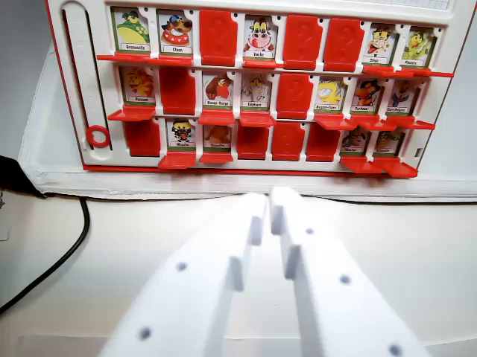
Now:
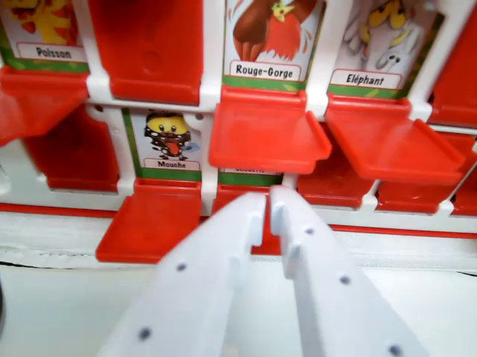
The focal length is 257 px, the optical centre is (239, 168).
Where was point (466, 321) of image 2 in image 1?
[337, 224]
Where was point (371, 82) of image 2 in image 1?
[256, 105]
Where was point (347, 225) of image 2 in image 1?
[264, 170]
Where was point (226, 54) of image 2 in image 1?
[203, 97]
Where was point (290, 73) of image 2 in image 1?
[227, 103]
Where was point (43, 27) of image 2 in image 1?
[139, 90]
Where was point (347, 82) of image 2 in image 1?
[248, 105]
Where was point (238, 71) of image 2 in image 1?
[208, 103]
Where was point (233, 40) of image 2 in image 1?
[205, 93]
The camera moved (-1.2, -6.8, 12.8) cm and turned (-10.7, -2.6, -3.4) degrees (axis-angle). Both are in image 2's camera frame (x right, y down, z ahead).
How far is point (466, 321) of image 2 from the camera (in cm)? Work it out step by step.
In image 1: (337, 224)
Lens distortion: too large to triangulate
Depth ≈ 13.2 cm
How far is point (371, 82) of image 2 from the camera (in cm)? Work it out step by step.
In image 1: (256, 105)
Lens distortion: small
With the camera's turn undone = (256, 105) rotated by (10.7, 2.6, 3.4) degrees = (275, 52)
Shift in x = 275 - 371 = -96 px
Pixels from centre = 275 - 239 = 36 px
Depth = (focal length * move right - pixels from centre * move ahead) / shift = (257 * (-1.2) - 36 * 12.8) / (-96) = (-308.4 - 460.8) / (-96) = -769.2 / (-96) = 8.0 cm
